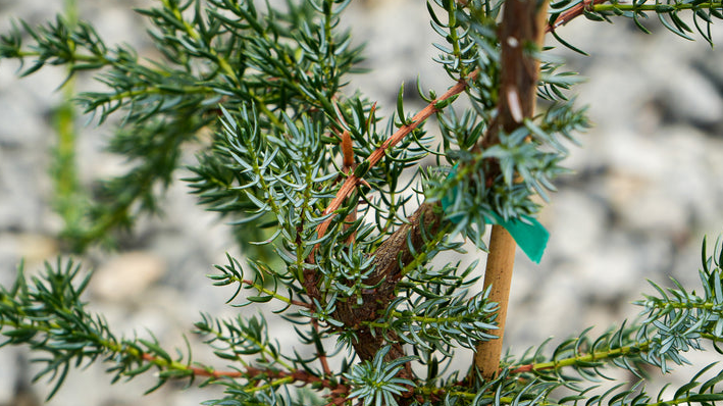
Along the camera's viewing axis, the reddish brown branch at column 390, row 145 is 40.5 cm out.
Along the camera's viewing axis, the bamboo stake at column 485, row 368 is 44.5 cm out.
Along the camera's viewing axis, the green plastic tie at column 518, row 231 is 39.4 cm out.
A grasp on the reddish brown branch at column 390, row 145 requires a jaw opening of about 0.3 cm.
